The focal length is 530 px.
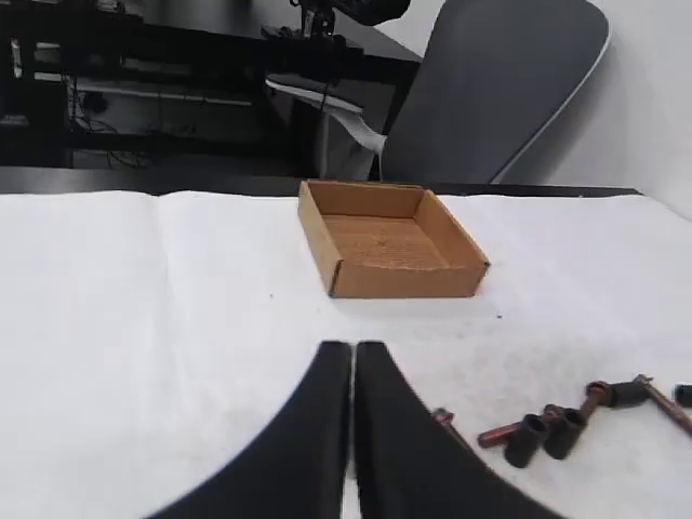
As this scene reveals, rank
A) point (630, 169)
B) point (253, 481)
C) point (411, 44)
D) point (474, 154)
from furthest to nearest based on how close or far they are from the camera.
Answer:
1. point (411, 44)
2. point (474, 154)
3. point (630, 169)
4. point (253, 481)

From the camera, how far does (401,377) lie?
9.8 cm

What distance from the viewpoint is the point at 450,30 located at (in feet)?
4.022

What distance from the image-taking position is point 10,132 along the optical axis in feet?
4.581

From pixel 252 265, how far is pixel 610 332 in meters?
0.343

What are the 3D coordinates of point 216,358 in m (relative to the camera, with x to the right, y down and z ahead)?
(-0.090, 0.084, 0.370)

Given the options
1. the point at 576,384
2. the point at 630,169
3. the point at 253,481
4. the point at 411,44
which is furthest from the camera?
the point at 411,44

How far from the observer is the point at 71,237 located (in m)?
0.455

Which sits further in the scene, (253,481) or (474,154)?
(474,154)

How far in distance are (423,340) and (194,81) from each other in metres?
2.652

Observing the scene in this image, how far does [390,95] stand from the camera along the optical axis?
4.987ft

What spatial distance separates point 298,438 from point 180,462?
0.255 meters

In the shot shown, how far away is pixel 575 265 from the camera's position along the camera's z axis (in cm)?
61.7

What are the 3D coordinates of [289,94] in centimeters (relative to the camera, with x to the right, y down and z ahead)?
(-13.9, -34.2, 128.7)

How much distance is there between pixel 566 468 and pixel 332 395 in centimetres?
32.9

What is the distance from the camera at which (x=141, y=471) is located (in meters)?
0.289

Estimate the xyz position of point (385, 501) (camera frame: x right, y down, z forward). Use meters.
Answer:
(0.005, 0.033, 0.066)

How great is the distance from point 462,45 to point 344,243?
808mm

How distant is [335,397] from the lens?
9.0 centimetres

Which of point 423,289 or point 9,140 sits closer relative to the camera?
point 423,289

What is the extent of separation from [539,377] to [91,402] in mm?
325

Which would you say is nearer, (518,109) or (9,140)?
(518,109)

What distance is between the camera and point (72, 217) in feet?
1.575
